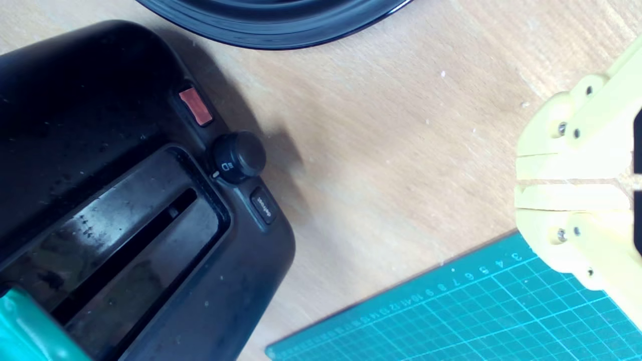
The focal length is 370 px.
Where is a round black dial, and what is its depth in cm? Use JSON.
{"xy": [236, 156], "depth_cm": 25.6}
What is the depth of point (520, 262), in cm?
29.3
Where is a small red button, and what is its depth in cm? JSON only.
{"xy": [195, 106], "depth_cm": 25.9}
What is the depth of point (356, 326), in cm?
42.0
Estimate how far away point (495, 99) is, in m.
0.237
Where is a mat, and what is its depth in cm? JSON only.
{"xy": [451, 321], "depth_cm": 35.8}
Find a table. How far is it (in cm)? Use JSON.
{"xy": [391, 150], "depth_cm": 28.4}
